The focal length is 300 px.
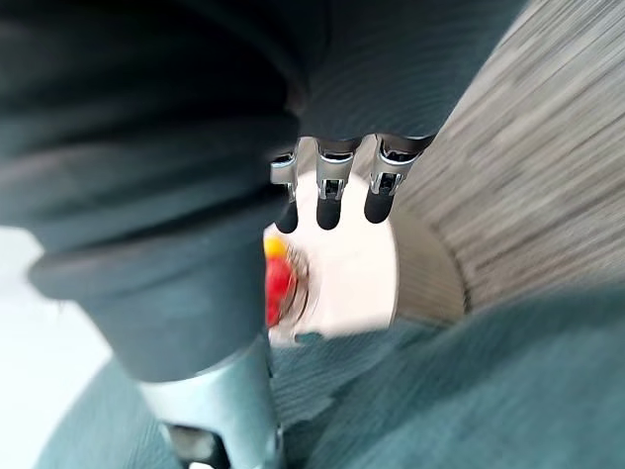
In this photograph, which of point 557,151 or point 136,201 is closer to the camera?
point 136,201

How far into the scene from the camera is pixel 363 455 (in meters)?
0.116

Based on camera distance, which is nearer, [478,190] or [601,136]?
[601,136]

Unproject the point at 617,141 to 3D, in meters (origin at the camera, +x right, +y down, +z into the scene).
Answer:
(0.516, -0.156, 0.513)

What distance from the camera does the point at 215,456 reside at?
68 millimetres

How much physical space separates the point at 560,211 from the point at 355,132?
631 mm

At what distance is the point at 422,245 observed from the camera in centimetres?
59.4

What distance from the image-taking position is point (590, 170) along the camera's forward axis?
531 mm

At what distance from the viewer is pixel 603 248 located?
1.589 ft

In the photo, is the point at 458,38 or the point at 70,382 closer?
the point at 458,38

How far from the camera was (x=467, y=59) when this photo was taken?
7.2cm

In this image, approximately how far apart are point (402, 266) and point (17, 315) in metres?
0.896

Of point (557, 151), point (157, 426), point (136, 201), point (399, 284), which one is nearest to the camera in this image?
point (136, 201)

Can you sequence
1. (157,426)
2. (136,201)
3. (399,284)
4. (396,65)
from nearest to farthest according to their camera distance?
(136,201), (396,65), (157,426), (399,284)

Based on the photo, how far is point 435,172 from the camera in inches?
30.86

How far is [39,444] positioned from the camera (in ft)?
1.876

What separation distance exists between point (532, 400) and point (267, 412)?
0.237ft

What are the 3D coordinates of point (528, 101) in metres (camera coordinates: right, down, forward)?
(0.459, -0.282, 0.655)

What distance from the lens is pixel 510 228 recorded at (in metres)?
0.602

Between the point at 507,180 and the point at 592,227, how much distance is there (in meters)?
0.177

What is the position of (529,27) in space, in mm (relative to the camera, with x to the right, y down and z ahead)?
(494, -472, 702)

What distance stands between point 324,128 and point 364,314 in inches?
16.38

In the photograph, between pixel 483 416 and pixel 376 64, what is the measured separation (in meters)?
0.117
